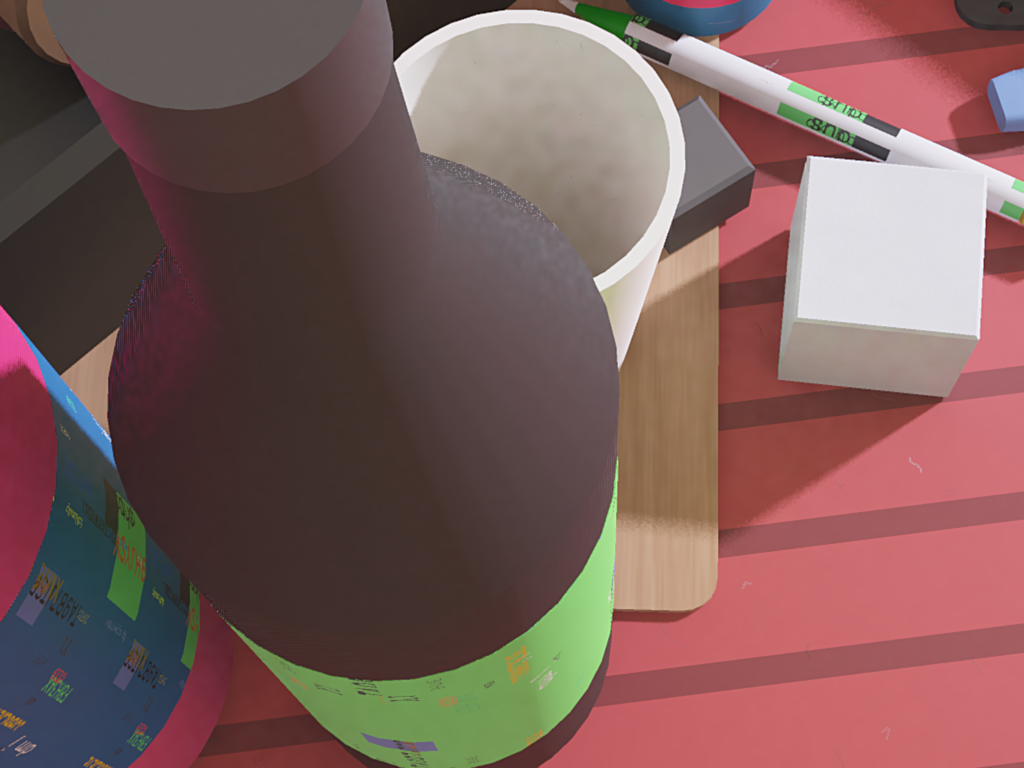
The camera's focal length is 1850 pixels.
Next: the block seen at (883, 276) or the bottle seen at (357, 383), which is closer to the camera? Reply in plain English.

The bottle is the nearer one.

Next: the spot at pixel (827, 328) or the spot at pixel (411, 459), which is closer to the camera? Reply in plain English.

The spot at pixel (411, 459) is the nearer one.

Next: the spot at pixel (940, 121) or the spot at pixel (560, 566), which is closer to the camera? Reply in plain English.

The spot at pixel (560, 566) is the nearer one.

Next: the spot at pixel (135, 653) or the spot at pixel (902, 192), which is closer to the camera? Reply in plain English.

The spot at pixel (135, 653) is the nearer one.

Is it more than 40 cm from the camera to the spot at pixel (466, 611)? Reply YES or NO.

NO

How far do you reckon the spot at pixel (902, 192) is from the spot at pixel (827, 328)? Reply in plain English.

Roughly 4 cm in a straight line.

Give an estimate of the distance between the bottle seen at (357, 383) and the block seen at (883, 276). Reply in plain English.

My estimate is 23 cm.

